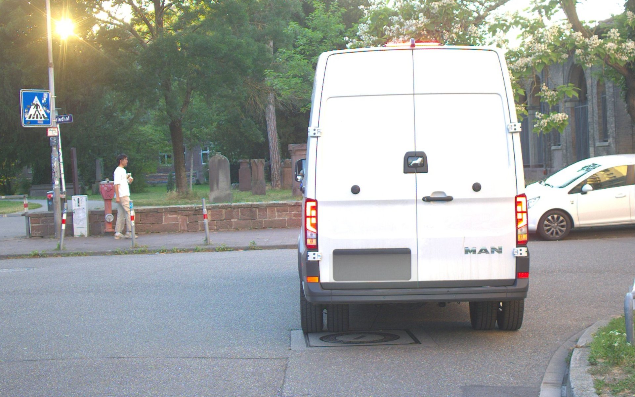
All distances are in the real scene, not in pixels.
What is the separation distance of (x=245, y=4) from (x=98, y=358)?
111 feet

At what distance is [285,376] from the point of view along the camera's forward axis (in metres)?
8.68

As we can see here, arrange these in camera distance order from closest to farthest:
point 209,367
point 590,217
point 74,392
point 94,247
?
point 74,392 < point 209,367 < point 590,217 < point 94,247

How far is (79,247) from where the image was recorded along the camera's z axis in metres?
23.6

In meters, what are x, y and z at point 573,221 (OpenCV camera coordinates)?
(4.97, 0.52, 21.86)

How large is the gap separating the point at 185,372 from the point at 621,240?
568 inches

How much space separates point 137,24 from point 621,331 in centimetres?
3454

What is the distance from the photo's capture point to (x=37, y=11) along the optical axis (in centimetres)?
4205

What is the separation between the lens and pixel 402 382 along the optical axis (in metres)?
8.41

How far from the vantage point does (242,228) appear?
25.9 metres

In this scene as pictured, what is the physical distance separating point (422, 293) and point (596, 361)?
1.58m

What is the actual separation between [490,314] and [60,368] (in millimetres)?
3833

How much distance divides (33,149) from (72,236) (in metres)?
45.4

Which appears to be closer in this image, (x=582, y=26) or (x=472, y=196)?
(x=472, y=196)

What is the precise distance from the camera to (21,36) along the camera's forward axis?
4068 cm

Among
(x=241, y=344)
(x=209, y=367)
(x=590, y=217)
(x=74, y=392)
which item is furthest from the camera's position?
(x=590, y=217)

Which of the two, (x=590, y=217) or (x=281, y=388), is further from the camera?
(x=590, y=217)

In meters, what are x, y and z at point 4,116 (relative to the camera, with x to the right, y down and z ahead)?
(-18.20, -4.53, 66.24)

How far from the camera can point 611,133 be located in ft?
138

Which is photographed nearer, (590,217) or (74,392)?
(74,392)

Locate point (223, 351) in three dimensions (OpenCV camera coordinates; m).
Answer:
(-0.78, 1.33, 9.65)

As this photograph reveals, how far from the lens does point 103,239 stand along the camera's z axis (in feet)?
82.6

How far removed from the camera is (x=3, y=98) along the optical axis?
67.6 metres
